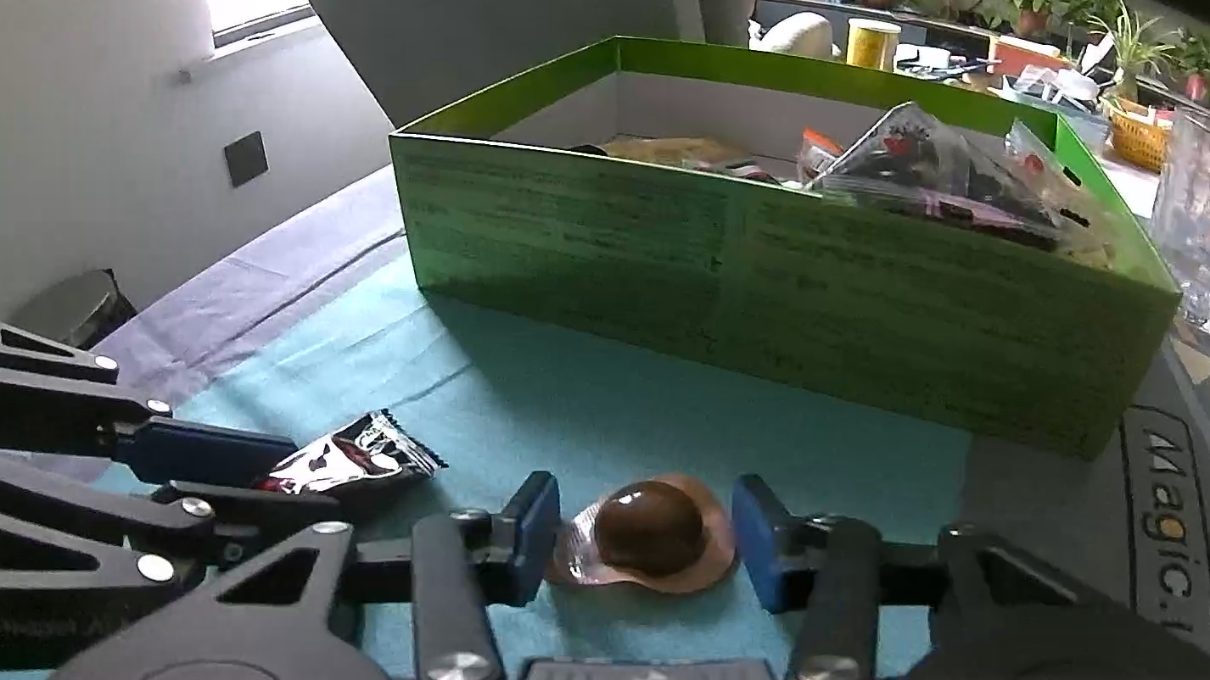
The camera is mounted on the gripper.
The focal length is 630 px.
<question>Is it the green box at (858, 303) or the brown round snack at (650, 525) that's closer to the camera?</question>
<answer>the brown round snack</answer>
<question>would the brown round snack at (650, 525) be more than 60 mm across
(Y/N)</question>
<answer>N</answer>
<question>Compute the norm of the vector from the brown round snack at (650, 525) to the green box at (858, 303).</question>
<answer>approximately 9 cm</answer>
